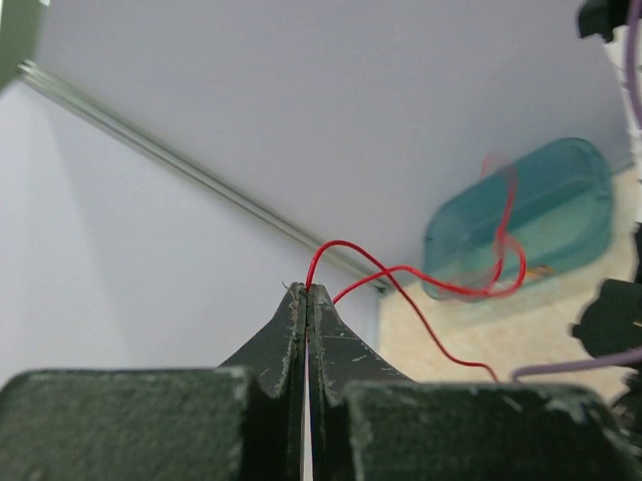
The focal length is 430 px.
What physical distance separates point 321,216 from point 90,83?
0.562 metres

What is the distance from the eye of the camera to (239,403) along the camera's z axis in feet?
0.117

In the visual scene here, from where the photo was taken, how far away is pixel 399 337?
3.339 ft

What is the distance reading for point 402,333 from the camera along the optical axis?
101.7 cm

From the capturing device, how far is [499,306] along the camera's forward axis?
2.719ft

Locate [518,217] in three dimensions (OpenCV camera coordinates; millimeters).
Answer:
(397, -45, 886)

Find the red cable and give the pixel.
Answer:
(388, 271)

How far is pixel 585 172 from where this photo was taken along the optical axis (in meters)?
0.780

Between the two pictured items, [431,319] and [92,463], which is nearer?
[92,463]

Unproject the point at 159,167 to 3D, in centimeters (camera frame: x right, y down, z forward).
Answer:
(-35.3, -15.9, 93.5)

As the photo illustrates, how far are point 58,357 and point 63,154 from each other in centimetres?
39.5

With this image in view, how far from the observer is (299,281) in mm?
1022

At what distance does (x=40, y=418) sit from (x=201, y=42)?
835mm

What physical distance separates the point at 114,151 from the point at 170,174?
12.0 cm

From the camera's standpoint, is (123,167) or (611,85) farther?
(123,167)

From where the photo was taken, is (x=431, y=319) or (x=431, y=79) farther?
(x=431, y=319)

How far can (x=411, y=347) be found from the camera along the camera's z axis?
0.967 m

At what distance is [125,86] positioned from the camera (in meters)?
0.846
